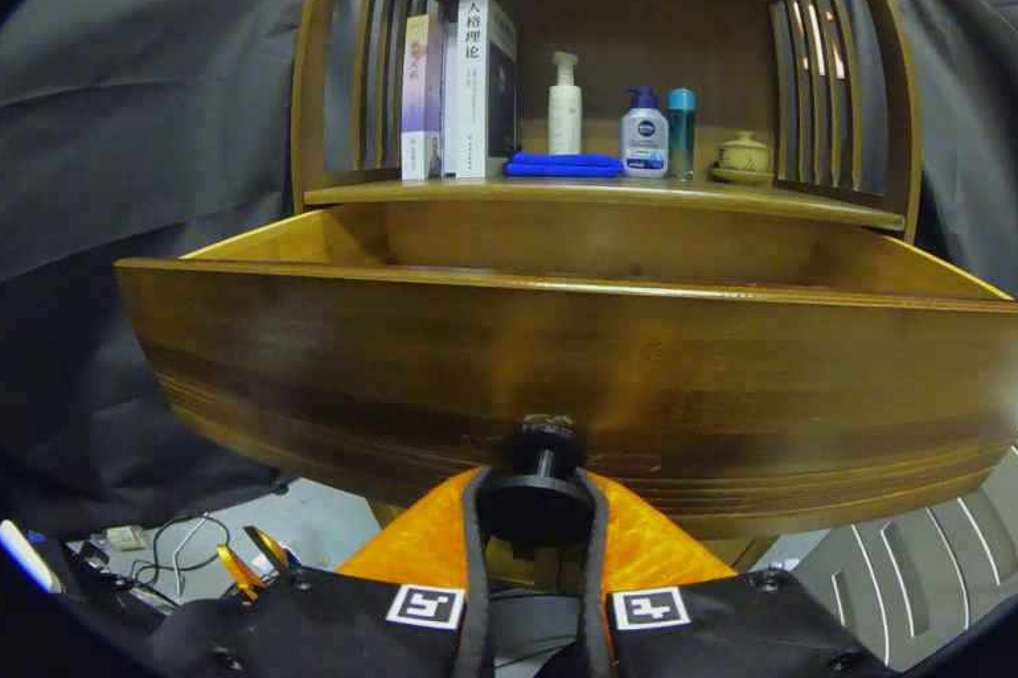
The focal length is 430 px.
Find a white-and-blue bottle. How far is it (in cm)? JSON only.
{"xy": [644, 135], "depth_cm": 49.3}
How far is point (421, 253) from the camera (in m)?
0.457
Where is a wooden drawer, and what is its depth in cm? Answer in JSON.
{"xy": [600, 373], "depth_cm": 14.1}
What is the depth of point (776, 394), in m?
0.136
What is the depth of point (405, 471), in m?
0.168
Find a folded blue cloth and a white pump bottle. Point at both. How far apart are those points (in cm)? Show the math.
Folded blue cloth: pixel (563, 164), depth ≈ 47.3 cm
White pump bottle: pixel (565, 105), depth ≈ 49.8 cm
Offset in the image plane ≈ 10.8 cm
Depth offset = 49.8 - 47.3 = 2.5 cm
Distance = √(offset in the image plane² + depth offset²) = √(10.8² + 2.5²) = 11.1 cm
